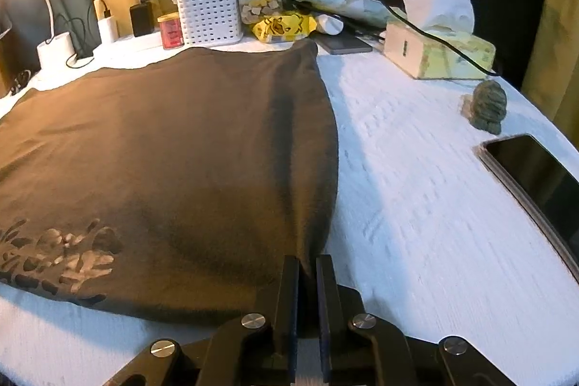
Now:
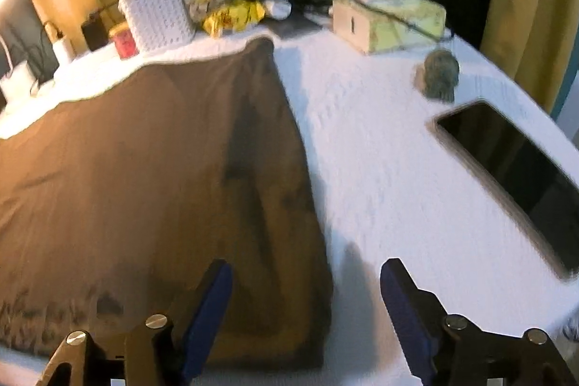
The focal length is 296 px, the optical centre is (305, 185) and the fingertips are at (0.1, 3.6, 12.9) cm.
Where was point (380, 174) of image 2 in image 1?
[426, 188]
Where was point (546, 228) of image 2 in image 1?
out of view
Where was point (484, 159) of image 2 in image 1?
[528, 188]
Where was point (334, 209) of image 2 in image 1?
[376, 213]
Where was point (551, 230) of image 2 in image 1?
out of view
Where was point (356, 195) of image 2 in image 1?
[401, 204]
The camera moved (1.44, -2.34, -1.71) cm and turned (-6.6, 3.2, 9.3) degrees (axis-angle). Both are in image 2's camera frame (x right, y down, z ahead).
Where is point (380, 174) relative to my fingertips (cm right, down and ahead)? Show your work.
Match in image 1: (426, 188)
Lens distortion: small
With the camera's turn undone = (426, 188) rotated by (6.6, -3.2, -9.3) degrees = (404, 136)
Disparity in y = 136 − 174 = -38 px
Pixels from centre = 136 − 185 = -49 px
Depth = (focal length × move down − pixels from centre × move ahead) / disparity = (296 × (-2.34) − (-49) × (-1.71)) / (-38) = (-692.64 − 83.79) / (-38) = -776.43 / (-38) = 20.4 cm
Right of the camera = (x − centre x) × depth / focal length = (380 − 305) × 20.4 / 296 = 5.2 cm
Down from the camera = (y − centre y) × depth / focal length = (174 − 185) × 20.4 / 296 = -0.8 cm
Offset = (right, down, depth) − fingertips = (5.2, -0.8, 20.4) − (0.1, 3.6, 12.9) = (5.1, -4.4, 7.5) cm
If I closed now, would that point be between the fingertips? no
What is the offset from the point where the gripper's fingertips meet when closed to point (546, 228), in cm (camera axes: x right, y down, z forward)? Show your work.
Match in image 1: out of view, so can't triangulate
Depth ≈ 14.8 cm
Right of the camera ≈ 16.2 cm
Down from the camera ≈ 2.9 cm
Offset = (right, down, depth) − fingertips = (16.2, 2.9, 14.8) − (0.1, 3.6, 12.9) = (16.1, -0.7, 1.9) cm
If I closed now, would that point be between the fingertips? no
